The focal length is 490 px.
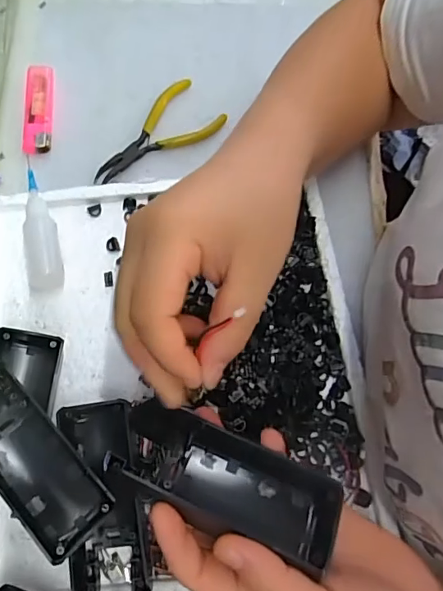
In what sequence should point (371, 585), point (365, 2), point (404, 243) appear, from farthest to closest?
1. point (365, 2)
2. point (404, 243)
3. point (371, 585)

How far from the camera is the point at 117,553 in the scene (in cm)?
28.8

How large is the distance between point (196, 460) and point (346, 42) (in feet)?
0.907

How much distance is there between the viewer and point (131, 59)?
42.1 centimetres

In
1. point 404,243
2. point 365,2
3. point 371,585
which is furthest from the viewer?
point 365,2

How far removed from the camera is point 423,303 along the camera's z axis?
0.845 feet

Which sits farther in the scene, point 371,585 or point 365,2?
point 365,2

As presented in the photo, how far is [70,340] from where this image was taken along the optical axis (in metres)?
0.323

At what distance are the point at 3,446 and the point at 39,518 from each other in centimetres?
4.5

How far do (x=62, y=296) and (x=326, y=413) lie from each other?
0.641 ft

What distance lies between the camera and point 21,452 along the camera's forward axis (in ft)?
0.873

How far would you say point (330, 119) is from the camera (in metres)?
0.290

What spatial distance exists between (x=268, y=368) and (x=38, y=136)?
249 mm

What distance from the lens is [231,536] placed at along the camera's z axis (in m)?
0.215

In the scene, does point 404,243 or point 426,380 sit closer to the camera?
point 426,380

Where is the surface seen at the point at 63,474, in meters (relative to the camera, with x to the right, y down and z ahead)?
(-0.094, 0.104, 0.268)

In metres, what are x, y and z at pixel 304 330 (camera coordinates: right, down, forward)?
(0.050, 0.025, 0.347)

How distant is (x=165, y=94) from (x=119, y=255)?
0.152 metres

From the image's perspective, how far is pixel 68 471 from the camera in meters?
0.269

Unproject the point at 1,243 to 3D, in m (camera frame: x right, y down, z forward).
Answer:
(-0.164, -0.037, 0.333)

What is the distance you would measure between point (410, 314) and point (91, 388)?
0.194m

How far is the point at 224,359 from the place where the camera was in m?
0.223
